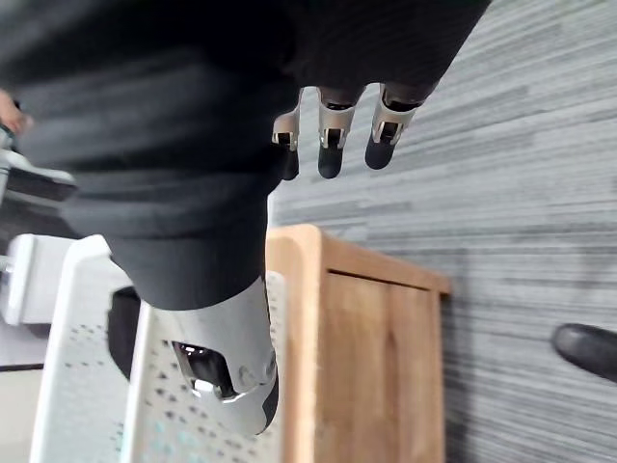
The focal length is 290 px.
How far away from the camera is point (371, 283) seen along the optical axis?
322 mm

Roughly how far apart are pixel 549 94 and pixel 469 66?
0.17 metres

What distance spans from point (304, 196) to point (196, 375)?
78.3 centimetres

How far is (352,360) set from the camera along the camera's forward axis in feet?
0.91

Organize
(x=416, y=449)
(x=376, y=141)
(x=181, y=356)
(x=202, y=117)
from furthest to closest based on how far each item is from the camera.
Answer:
(x=416, y=449)
(x=376, y=141)
(x=181, y=356)
(x=202, y=117)

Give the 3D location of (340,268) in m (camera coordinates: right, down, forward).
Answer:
(0.038, 0.025, 0.276)

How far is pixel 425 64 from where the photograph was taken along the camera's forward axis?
0.221 ft

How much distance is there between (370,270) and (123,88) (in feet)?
1.00

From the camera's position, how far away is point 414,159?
634 mm

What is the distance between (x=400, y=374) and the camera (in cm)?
35.0

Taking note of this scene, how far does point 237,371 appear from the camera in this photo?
7.7 cm

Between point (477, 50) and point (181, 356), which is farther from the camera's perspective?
point (477, 50)

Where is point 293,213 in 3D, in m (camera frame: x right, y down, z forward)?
(-0.021, -0.084, 0.855)

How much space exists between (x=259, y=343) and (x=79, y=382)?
0.32m

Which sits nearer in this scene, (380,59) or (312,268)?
(380,59)

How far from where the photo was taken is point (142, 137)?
44 mm

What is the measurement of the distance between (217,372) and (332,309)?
195 millimetres

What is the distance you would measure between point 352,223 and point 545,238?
36.2 cm

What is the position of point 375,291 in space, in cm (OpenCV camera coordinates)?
(8.4, 5.6, 32.6)

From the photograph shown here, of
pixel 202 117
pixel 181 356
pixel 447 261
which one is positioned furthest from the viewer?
pixel 447 261

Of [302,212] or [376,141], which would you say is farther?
[302,212]

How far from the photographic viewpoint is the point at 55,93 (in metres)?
0.04

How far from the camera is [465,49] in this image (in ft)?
2.01
